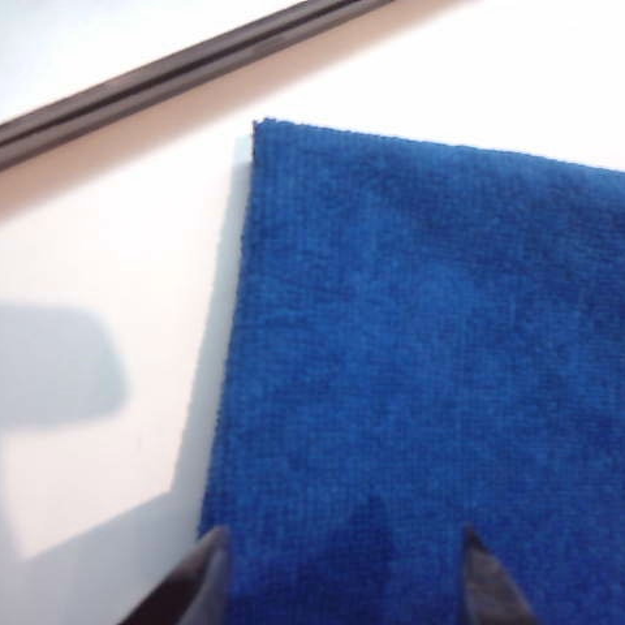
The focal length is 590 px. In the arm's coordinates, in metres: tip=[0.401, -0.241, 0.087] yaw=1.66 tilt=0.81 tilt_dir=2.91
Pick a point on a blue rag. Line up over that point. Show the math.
Blue rag: pixel (513, 345)
Going straight down, the gripper lands at: (309, 531)
Error right in the picture: about 0.053 m
Error up in the picture: about 0.044 m
Picture right, in the arm's axes = (cos(yaw), sin(yaw)) = (cos(1.66), sin(1.66)) = (-0.089, 0.996)
Picture up, in the arm's axes = (-sin(yaw), cos(yaw)) = (-0.996, -0.089)
Move = error right * picture right + error up * picture up = 0.053 * (-0.089, 0.996) + 0.044 * (-0.996, -0.089) = (-0.049, 0.049) m
New position = tip + move = (0.401, -0.241) + (-0.049, 0.049) = (0.352, -0.192) m
Distance to move = sqrt((-0.049)^2 + 0.049^2) = 0.069 m
Already lined up (within 0.02 m)? 0.069 >= 0.02, so no
